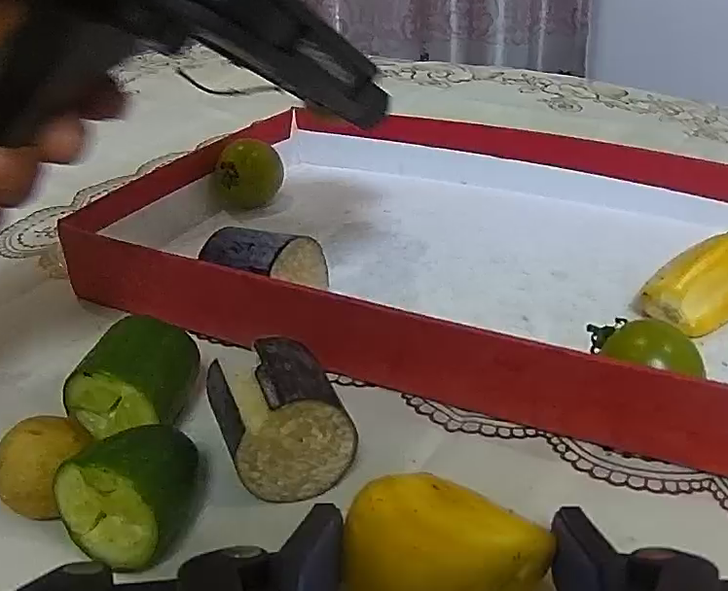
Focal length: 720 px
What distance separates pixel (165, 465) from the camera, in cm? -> It's roughly 17.5 cm from the lens.
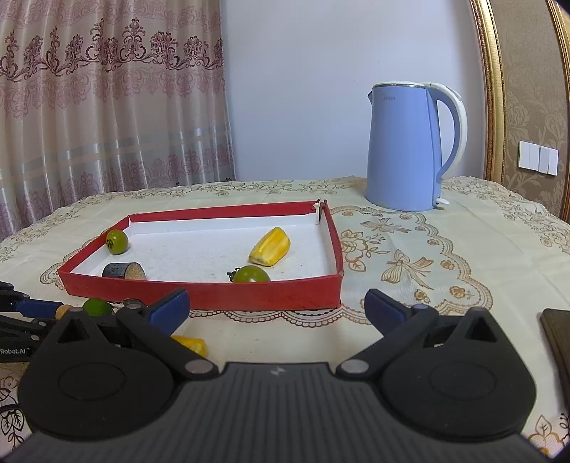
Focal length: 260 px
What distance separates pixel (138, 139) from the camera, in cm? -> It's roughly 97.5 cm from the lens.
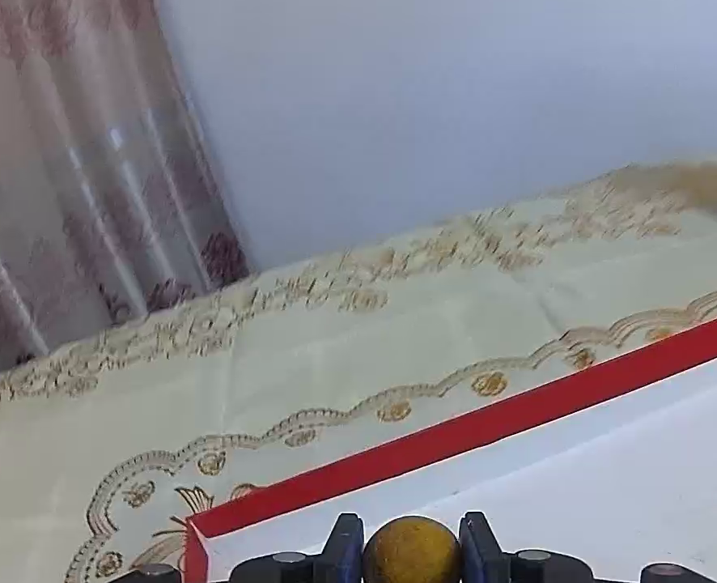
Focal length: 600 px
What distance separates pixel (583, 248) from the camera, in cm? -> It's roughly 44.0 cm from the lens.
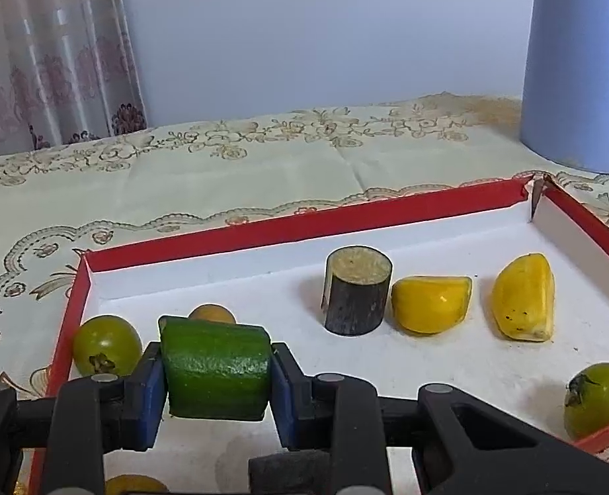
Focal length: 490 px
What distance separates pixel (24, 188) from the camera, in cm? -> It's roughly 44.9 cm from the lens.
